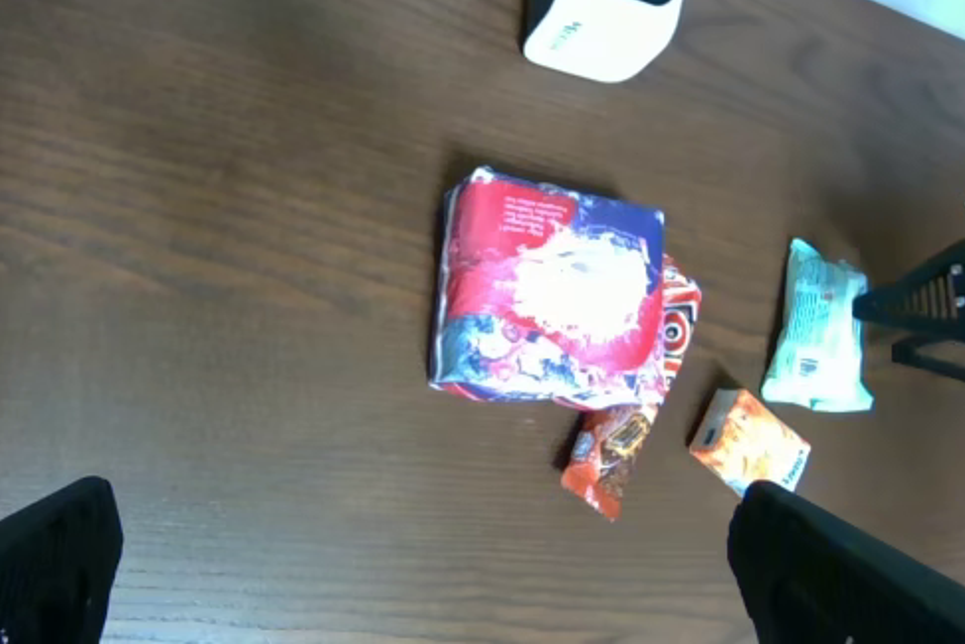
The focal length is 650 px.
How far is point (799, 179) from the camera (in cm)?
51.7
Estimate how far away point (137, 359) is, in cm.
32.1
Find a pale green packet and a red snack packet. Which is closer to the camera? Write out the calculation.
Pale green packet: at (815, 369), depth ≈ 45.4 cm
Red snack packet: at (617, 427), depth ≈ 38.8 cm
Comparison: 38.8 < 45.4
Closer: red snack packet
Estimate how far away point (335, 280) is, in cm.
36.4
